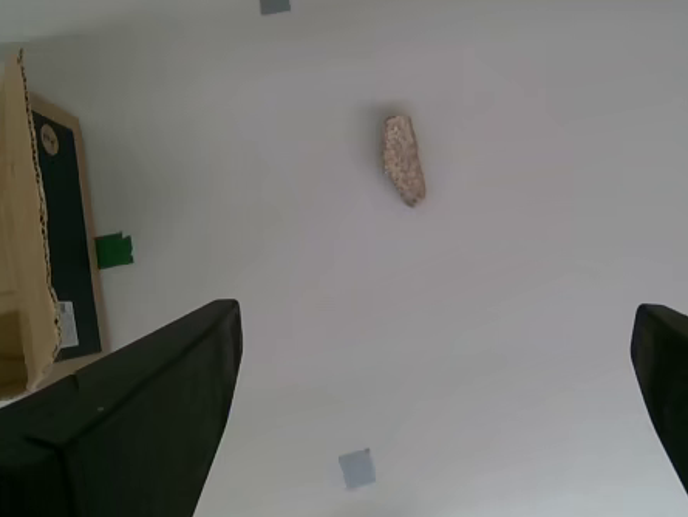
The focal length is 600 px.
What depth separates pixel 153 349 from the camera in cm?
8.5

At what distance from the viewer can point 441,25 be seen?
470mm

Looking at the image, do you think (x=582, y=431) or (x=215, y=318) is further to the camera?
(x=582, y=431)

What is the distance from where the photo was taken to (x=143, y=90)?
484mm

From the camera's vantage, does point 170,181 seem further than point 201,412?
Yes

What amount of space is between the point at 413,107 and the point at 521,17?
0.116 m

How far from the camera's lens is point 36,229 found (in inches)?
12.86

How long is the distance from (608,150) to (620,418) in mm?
206

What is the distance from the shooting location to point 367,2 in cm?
47.5

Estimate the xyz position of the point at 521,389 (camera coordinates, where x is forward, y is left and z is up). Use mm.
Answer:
(453, -135, -98)

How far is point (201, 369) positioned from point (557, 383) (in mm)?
412

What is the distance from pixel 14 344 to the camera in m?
0.468

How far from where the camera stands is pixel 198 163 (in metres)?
0.478

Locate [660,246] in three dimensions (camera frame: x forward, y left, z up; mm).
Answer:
(451, -247, 9)

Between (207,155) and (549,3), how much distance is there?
0.302m

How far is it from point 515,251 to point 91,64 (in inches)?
14.53

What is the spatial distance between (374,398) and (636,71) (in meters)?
0.331

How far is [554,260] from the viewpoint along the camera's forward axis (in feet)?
1.498

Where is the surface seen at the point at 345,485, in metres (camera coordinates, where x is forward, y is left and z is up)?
(0.458, -0.002, -0.167)

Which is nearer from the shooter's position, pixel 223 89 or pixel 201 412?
pixel 201 412

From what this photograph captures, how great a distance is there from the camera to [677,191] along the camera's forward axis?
452mm
